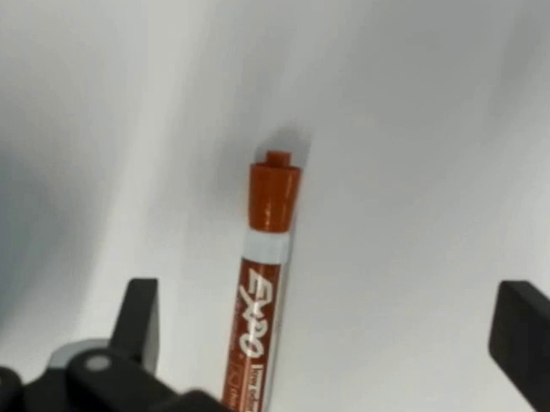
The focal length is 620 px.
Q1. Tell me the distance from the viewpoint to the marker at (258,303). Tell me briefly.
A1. Looking through the camera, the marker at (258,303) is about 9.6in away.

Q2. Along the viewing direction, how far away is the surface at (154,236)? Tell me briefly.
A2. The distance from the camera to the surface at (154,236) is 9.3in.

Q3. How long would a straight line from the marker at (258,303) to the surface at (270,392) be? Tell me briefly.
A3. The straight-line distance between the marker at (258,303) and the surface at (270,392) is 1.7in.

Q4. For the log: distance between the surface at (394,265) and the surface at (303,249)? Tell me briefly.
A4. Measured point to point, the surface at (394,265) and the surface at (303,249) are 1.6in apart.

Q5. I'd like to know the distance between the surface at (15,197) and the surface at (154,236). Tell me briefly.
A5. The estimated distance from the surface at (154,236) to the surface at (15,197) is 2.1in.

